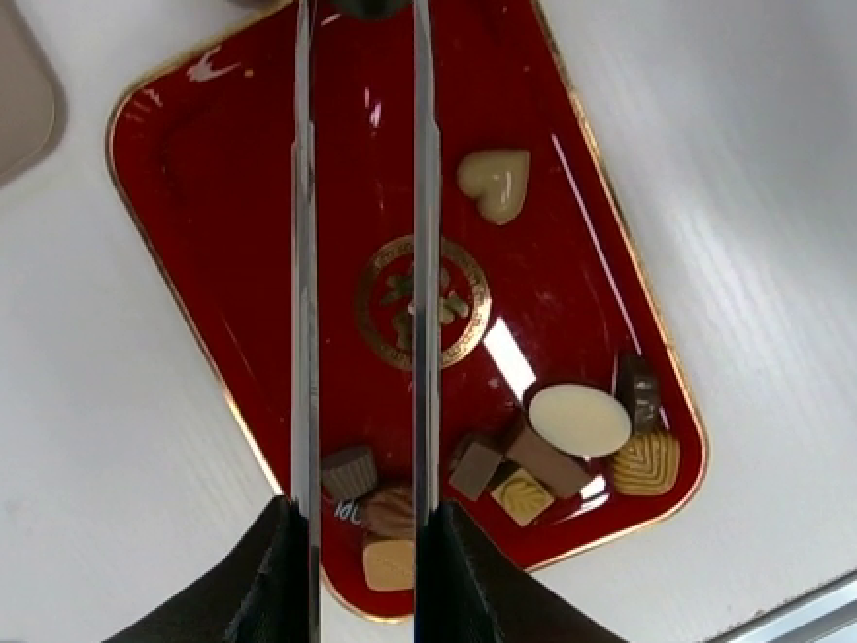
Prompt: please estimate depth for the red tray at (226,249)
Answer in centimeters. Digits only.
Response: 30.9

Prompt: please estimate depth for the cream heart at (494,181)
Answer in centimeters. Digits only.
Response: 28.6

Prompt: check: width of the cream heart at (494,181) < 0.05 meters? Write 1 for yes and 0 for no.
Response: 1

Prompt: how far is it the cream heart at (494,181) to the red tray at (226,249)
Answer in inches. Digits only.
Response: 4.3

